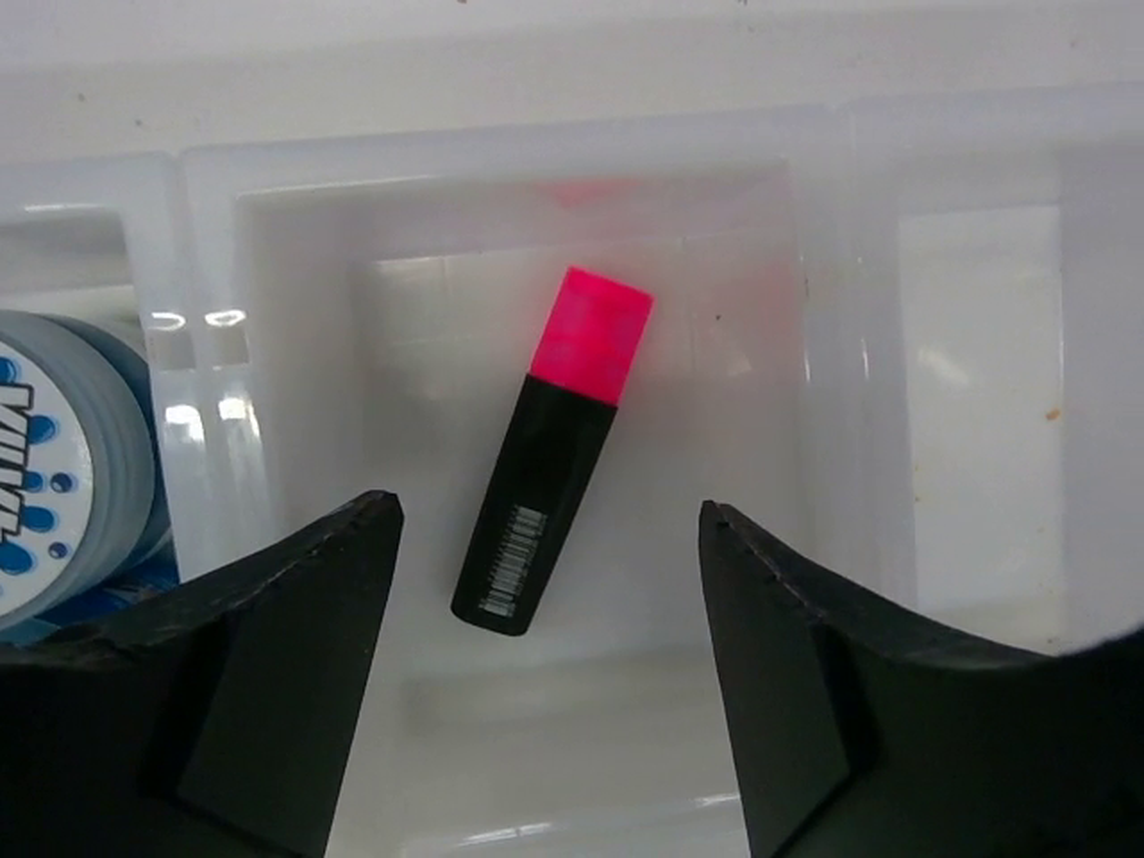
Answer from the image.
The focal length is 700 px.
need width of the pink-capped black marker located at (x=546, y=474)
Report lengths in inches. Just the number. 1.0
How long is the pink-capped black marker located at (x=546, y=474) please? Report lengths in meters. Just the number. 0.103
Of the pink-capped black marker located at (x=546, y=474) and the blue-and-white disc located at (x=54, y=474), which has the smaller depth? blue-and-white disc
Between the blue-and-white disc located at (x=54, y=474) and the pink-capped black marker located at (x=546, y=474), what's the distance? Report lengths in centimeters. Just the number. 11.0
